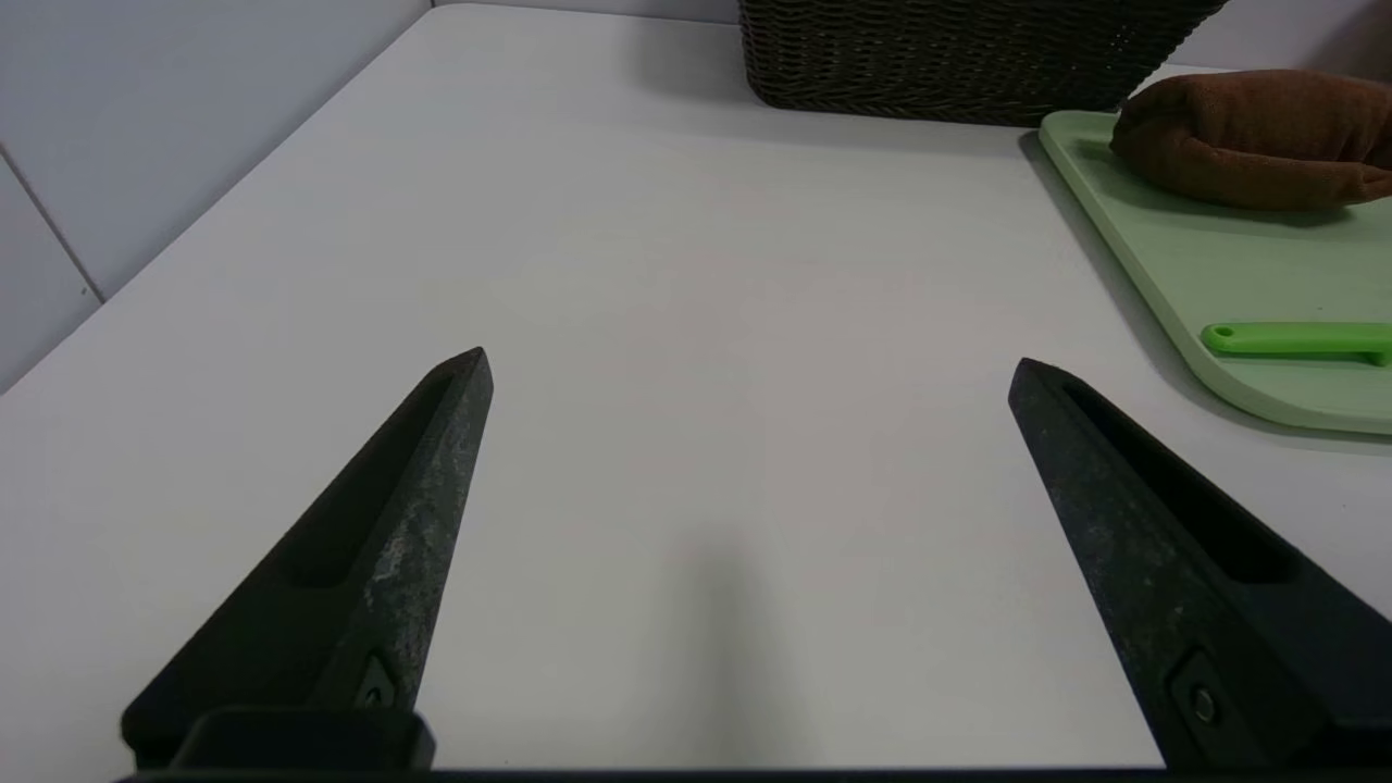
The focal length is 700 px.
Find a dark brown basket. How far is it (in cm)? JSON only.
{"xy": [964, 61], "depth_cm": 40.4}
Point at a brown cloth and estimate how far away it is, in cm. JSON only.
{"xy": [1258, 139], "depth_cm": 33.7}
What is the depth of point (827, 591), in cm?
19.7
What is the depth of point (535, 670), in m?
0.18
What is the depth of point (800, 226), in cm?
33.8
